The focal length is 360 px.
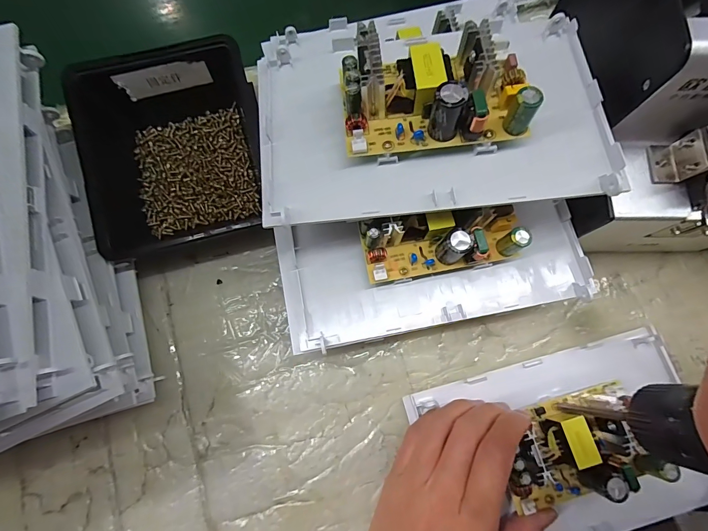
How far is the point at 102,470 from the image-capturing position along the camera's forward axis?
0.248m

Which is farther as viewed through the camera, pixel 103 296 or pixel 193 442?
pixel 193 442

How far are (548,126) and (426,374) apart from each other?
7.13 inches

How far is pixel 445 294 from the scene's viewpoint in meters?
0.239

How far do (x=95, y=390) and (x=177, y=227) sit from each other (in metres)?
0.135

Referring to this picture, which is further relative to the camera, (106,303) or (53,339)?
(106,303)

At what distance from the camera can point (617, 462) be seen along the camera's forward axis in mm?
226

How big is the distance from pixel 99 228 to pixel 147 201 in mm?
46

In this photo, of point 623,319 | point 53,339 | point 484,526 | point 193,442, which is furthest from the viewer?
point 623,319

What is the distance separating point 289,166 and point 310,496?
21.9 cm

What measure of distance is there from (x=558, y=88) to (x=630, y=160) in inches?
2.68

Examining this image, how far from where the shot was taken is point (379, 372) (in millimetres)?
267

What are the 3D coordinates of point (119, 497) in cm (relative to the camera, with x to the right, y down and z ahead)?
(-15.9, 15.7, 24.4)

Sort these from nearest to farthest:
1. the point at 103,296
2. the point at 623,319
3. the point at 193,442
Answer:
1. the point at 103,296
2. the point at 193,442
3. the point at 623,319

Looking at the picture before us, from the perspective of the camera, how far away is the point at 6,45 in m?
0.192

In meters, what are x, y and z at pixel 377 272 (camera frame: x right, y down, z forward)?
(0.015, 0.004, 0.226)

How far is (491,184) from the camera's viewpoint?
199 millimetres

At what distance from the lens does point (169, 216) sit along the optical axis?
10.96 inches

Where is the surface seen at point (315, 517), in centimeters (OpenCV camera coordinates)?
(-2.6, 17.0, 24.3)

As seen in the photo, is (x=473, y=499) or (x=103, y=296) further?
(x=103, y=296)

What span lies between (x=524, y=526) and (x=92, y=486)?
0.286 meters

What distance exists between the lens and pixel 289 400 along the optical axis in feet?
0.854

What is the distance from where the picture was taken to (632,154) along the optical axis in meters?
0.229
